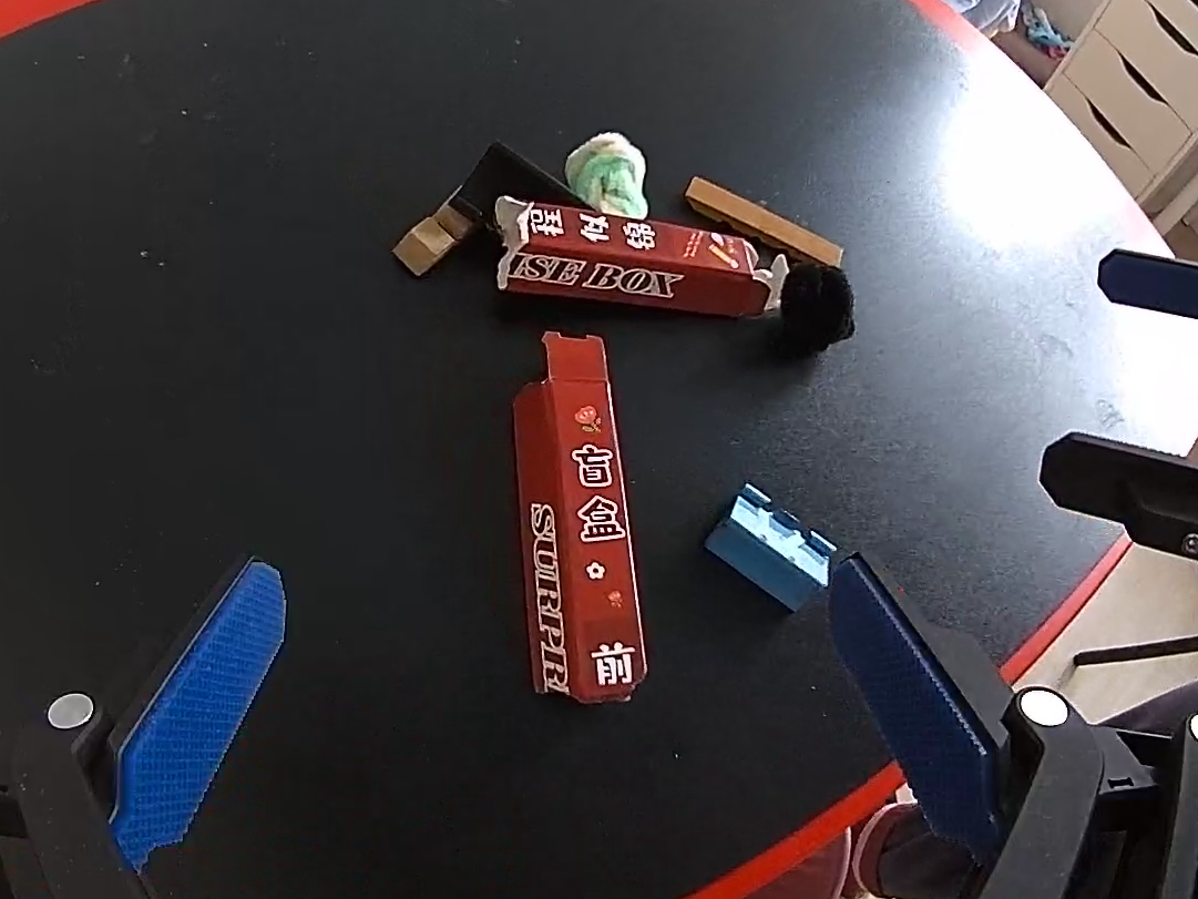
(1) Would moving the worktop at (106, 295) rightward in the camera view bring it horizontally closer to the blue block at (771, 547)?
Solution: yes
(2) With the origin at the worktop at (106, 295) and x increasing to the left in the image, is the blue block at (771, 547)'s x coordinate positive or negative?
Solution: negative
